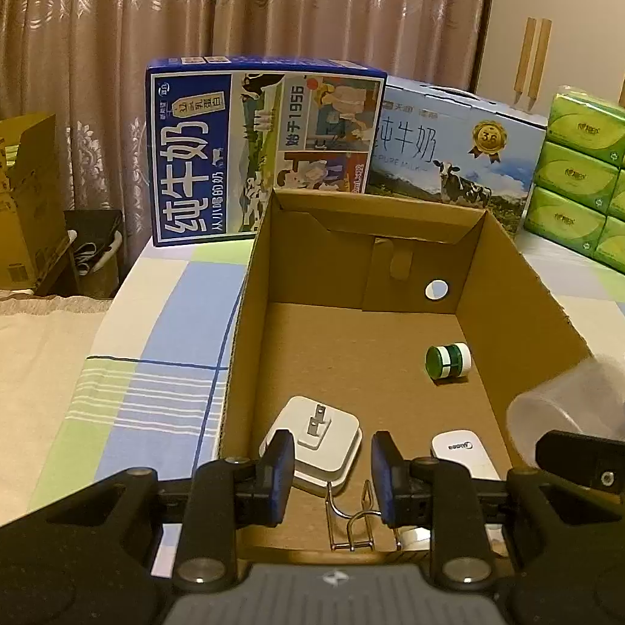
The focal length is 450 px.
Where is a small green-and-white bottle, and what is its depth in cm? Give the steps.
Position in the image: (448, 362)
Opposite edges: (425, 365), (472, 359)
Size in the image = √((472 − 425)² + (365 − 359)²) = 47 px
Physical size ≈ 4.3 cm
Distance from the camera = focal length × physical size / size in the image = 450 × 4.3 / 47 = 41.2 cm
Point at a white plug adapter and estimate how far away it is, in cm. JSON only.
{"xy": [313, 444], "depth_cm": 29.9}
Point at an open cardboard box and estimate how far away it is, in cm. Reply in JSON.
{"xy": [522, 286], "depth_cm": 34.4}
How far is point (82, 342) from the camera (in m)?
0.766
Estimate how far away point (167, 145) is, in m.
0.453
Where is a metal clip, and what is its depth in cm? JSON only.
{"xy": [353, 519], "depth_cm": 28.5}
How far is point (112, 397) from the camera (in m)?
0.346
